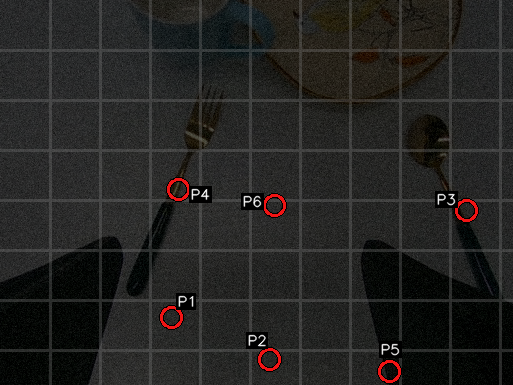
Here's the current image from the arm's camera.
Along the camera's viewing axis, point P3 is 36.9 centimeters out.
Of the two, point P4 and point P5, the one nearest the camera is point P5.
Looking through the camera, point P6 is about 36.0 centimeters away.
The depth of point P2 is 34.6 centimeters.
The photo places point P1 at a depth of 34.5 centimeters.
